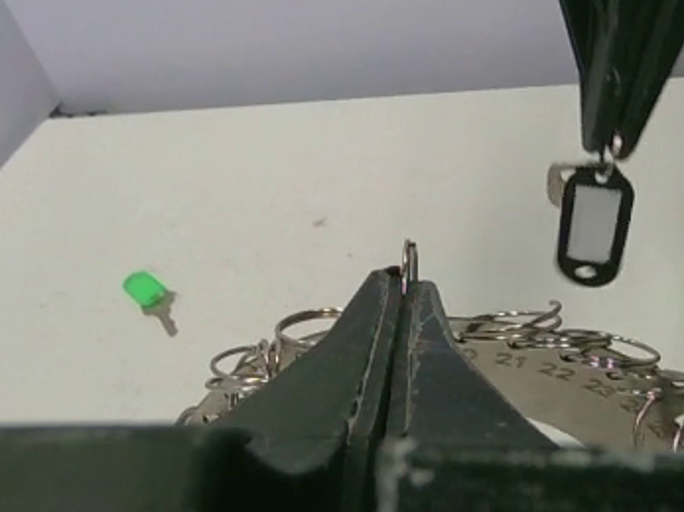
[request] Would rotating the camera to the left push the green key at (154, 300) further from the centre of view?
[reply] No.
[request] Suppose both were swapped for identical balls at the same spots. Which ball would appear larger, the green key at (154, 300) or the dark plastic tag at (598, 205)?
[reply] The dark plastic tag.
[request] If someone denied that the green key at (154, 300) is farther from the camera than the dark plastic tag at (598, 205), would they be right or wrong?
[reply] Wrong.
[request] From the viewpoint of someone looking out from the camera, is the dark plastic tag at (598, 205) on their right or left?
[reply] Right.
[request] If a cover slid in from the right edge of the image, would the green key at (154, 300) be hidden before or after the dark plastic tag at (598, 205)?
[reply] After.
